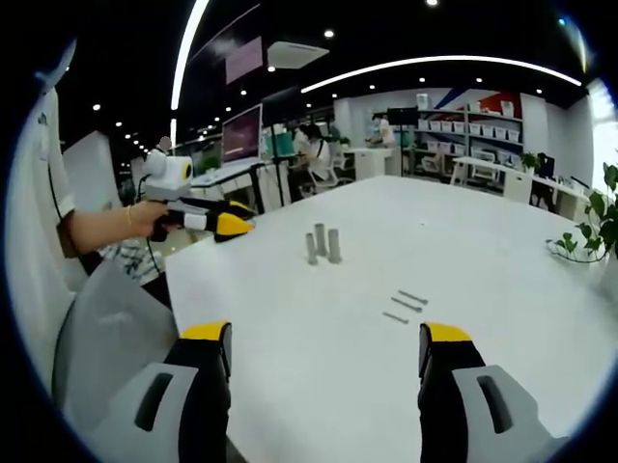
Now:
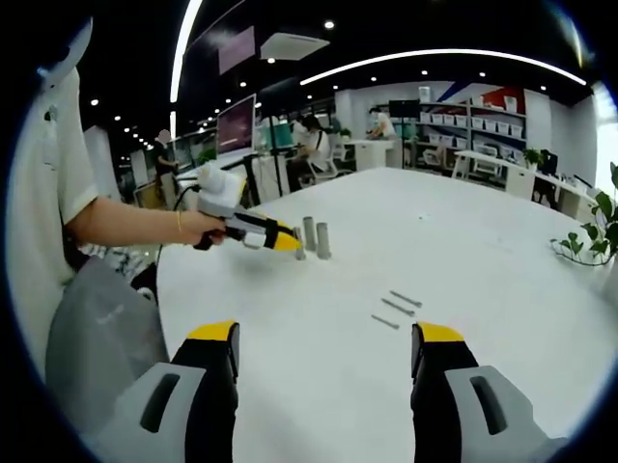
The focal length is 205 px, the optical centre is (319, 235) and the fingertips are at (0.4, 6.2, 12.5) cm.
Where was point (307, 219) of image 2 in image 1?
[319, 226]
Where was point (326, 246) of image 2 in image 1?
[337, 251]
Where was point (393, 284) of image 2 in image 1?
[400, 284]
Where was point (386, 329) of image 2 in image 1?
[396, 324]
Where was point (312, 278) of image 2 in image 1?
[323, 280]
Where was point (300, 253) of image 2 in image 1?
[312, 258]
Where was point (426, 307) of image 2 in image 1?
[431, 304]
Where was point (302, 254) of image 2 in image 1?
[314, 259]
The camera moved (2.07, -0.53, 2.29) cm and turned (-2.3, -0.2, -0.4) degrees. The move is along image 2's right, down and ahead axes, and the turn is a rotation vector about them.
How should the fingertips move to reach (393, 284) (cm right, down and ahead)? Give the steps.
Match in image 1: (400, 284)
Lens distortion: small
Without the rotation = (400, 284) rotated by (2.3, 0.2, 0.4) degrees = (400, 276)
Shift in y = 276 - 284 = -8 px, too small to triangulate
Depth: about 29.1 cm
Right of the camera: about 11.3 cm
Down from the camera: about 7.4 cm
From the fingertips = (right, down, depth) - fingertips = (11.3, 7.4, 29.1) - (0.4, 6.2, 12.5) = (10.9, 1.2, 16.6) cm
Between the fingers? no
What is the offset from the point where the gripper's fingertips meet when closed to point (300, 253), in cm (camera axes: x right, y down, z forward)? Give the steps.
Match in image 1: (312, 258)
Lens distortion: too large to triangulate
Depth: about 37.0 cm
Right of the camera = (x - centre x) * depth / focal length = (300 - 319) * 37.0 / 205 = -3.4 cm
Down from the camera = (y - centre y) * depth / focal length = (253 - 235) * 37.0 / 205 = 3.2 cm
From the fingertips = (right, down, depth) - fingertips = (-3.4, 3.2, 37.0) - (0.4, 6.2, 12.5) = (-3.8, -3.0, 24.5) cm
Between the fingers? no
